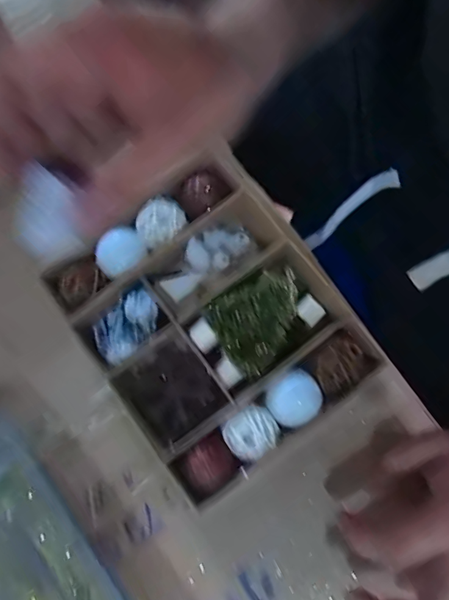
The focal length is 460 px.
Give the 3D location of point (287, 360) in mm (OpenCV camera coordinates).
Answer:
(44, 42, 321)

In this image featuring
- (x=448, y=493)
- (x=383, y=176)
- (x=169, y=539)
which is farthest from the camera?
(x=383, y=176)

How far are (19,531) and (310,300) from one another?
0.272m

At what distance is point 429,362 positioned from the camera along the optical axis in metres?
0.460

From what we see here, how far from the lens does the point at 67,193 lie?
0.203 meters

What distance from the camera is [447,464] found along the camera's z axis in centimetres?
30.2

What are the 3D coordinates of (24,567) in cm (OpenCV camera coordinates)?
(-14.3, 19.1, 33.1)

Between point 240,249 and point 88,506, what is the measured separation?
223mm

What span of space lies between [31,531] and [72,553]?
0.115 ft

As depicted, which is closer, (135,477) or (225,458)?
(225,458)

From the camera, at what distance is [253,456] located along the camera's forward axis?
0.311 m

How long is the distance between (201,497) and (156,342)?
0.352ft

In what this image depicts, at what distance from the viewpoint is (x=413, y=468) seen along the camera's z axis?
31.0cm

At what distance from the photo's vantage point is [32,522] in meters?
0.338

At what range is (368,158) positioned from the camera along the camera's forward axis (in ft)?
1.327

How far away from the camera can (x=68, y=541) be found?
1.091 feet

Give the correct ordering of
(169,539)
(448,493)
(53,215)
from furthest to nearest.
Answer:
1. (169,539)
2. (448,493)
3. (53,215)

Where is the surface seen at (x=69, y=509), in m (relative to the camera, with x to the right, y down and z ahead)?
(-0.114, 0.154, 0.339)

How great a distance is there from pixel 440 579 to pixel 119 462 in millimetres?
221

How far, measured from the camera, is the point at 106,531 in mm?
333

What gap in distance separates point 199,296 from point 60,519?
0.192m

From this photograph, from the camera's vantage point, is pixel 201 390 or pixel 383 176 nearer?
pixel 201 390
